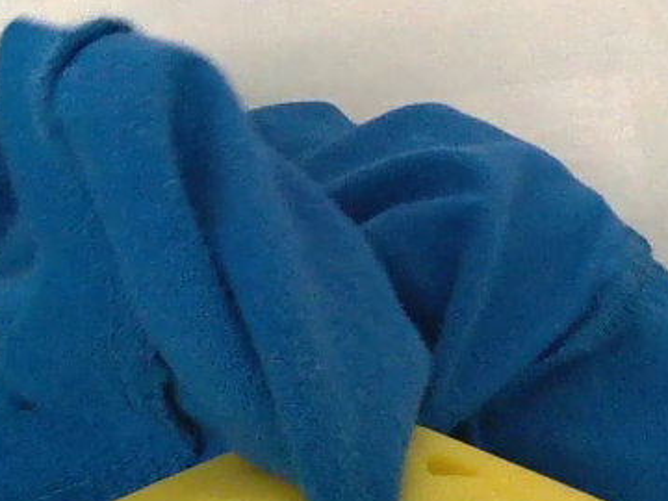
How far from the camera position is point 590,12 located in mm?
182

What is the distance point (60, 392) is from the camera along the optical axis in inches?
3.68

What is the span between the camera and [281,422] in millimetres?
73

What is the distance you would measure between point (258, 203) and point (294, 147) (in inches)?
3.67

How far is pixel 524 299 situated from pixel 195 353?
62 mm

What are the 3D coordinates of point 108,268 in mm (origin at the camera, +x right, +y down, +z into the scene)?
(-26, 2, 87)

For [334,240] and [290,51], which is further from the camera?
[290,51]

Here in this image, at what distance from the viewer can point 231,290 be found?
0.076 metres

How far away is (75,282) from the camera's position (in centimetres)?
8.9

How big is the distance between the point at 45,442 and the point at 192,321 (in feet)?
0.113

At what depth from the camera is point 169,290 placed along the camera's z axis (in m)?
0.076

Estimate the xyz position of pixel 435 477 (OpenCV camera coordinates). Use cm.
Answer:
(1.1, 2.4, 7.7)

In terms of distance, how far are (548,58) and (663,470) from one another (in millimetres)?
106

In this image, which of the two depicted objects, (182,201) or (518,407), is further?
(518,407)

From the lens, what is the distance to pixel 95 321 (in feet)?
0.293

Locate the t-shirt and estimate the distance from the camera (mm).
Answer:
(321,370), 72 mm

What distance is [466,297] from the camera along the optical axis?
0.366 ft

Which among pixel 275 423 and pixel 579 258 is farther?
pixel 579 258
